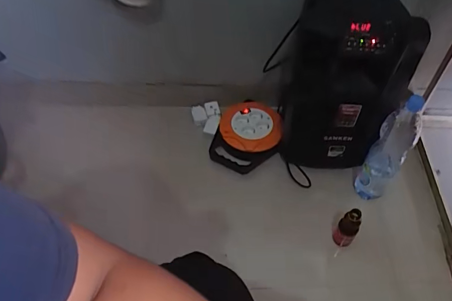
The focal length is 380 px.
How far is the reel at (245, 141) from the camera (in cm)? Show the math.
Edge pixels: (261, 103), (236, 172)
Real size ≈ 23.7 cm
Size in the image = sqrt((261 - 236)^2 + (172 - 103)^2) = 73 px
Distance from the camera = focal length * real size / size in the image = 380 * 23.7 / 73 = 123.4 cm
